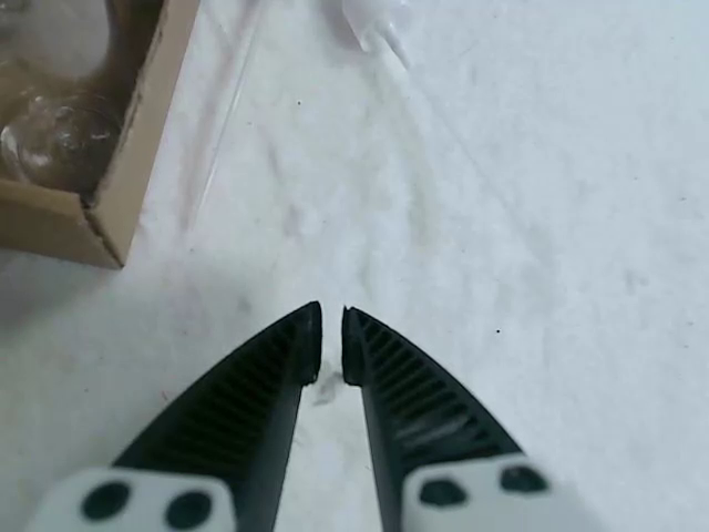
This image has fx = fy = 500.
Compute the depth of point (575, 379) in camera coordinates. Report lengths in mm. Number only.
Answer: 222
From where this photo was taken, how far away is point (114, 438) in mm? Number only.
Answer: 165
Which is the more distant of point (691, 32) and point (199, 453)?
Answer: point (691, 32)
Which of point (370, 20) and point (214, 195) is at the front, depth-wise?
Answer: point (214, 195)
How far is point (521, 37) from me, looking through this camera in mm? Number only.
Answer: 268
